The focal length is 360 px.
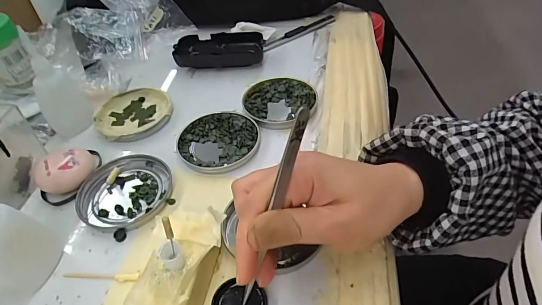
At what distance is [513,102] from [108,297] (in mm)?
381

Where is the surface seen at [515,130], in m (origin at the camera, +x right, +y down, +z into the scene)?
(0.198, -0.018, 0.293)

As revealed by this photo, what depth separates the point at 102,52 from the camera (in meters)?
0.475

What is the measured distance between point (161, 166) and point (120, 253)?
8.8 cm

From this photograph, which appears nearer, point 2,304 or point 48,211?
point 2,304

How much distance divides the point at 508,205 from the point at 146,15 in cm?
52.3

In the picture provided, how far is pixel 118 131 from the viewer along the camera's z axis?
1.245ft

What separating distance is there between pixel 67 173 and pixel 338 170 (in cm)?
23.8

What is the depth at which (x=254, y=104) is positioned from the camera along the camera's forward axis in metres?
0.392

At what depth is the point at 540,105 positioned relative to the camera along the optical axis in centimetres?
31.7

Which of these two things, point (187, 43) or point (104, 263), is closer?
point (104, 263)

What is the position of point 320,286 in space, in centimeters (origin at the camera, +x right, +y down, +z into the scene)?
(3.4, 9.2, 25.0)

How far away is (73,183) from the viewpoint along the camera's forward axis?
320 millimetres

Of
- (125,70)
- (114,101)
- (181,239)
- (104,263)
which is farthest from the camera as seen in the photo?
(125,70)

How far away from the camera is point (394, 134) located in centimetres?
27.1

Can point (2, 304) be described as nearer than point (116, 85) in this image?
Yes

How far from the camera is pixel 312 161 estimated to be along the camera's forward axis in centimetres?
22.4

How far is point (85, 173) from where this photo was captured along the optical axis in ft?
1.063

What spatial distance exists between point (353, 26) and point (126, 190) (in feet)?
1.192

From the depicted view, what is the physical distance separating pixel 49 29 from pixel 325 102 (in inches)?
15.86

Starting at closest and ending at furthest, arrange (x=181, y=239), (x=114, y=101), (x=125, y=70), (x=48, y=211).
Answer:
(x=181, y=239)
(x=48, y=211)
(x=114, y=101)
(x=125, y=70)

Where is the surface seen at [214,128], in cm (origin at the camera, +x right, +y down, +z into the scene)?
(-5.7, -2.4, 36.5)

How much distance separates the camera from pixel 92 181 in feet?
1.058
